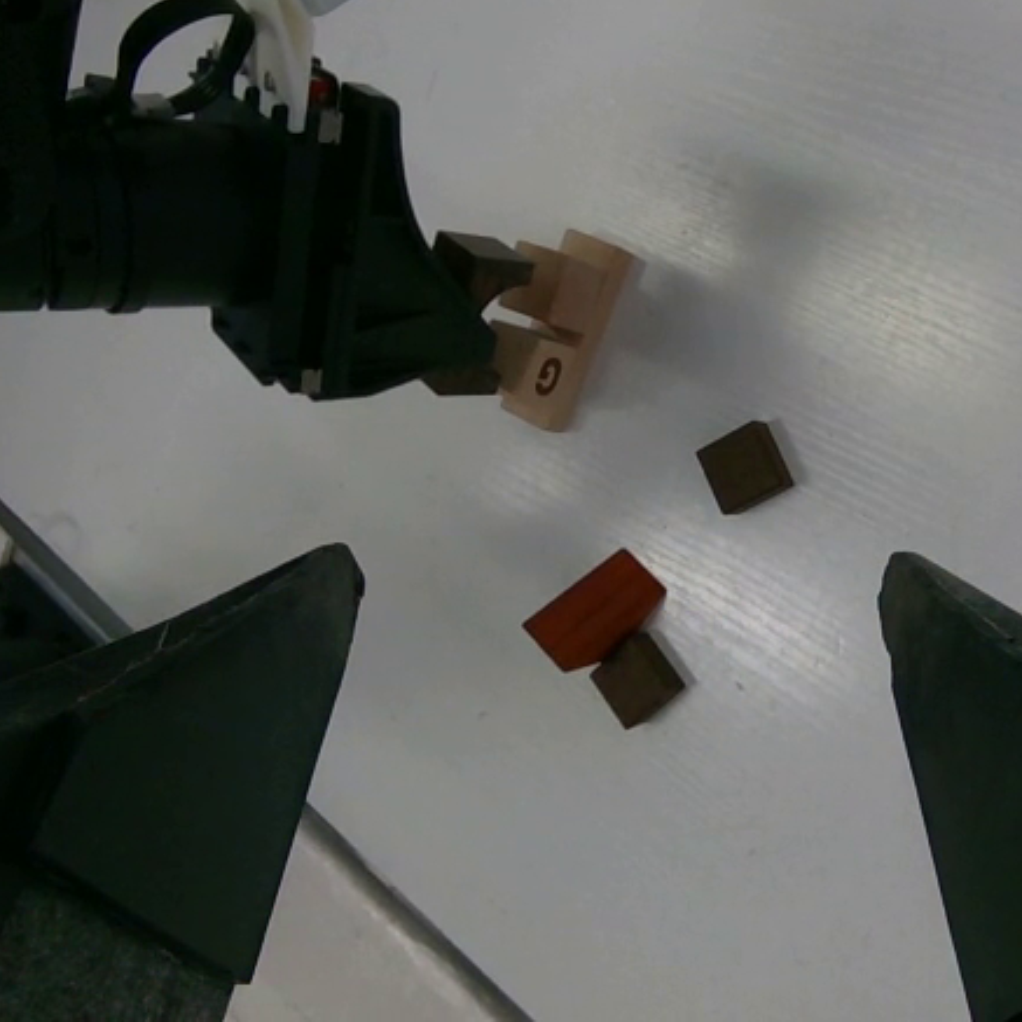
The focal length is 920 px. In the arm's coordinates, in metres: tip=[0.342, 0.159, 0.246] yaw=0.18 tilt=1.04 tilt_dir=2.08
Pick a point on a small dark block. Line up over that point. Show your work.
Small dark block: at (747, 471)
Going straight down, the gripper lands at: (928, 545)
Offset right in the image ≈ -0.069 m
Offset up in the image ≈ 0.030 m
Image right, in the arm's axes = (cos(yaw), sin(yaw)) = (cos(0.18), sin(0.18)) = (0.984, 0.179)
Image up, in the arm's axes = (-sin(yaw), cos(yaw)) = (-0.179, 0.984)
Move = offset right × image right + offset up × image up = -0.069 × (0.984, 0.179) + 0.030 × (-0.179, 0.984) = (-0.073, 0.017) m
Goal = tip + move = (0.342, 0.159) + (-0.073, 0.017) = (0.269, 0.176) m
Distance to move = √((-0.073)² + 0.017²) = 0.075 m
Lined up before moving (within 0.02 m)? 0.075 ≥ 0.02, so no
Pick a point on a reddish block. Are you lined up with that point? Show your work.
Reddish block: at (616, 599)
Going straight down, the gripper lands at: (928, 545)
Offset right in the image ≈ -0.131 m
Offset up in the image ≈ -0.025 m
Image right, in the arm's axes = (cos(yaw), sin(yaw)) = (cos(0.18), sin(0.18)) = (0.984, 0.179)
Image up, in the arm's axes = (-sin(yaw), cos(yaw)) = (-0.179, 0.984)
Move = offset right × image right + offset up × image up = -0.131 × (0.984, 0.179) + (-0.025) × (-0.179, 0.984) = (-0.124, -0.048) m
Goal = tip + move = (0.342, 0.159) + (-0.124, -0.048) = (0.218, 0.111) m
Distance to move = √((-0.124)² + (-0.048)²) = 0.133 m
Lined up (within 0.02 m)? 0.133 ≥ 0.02, so no
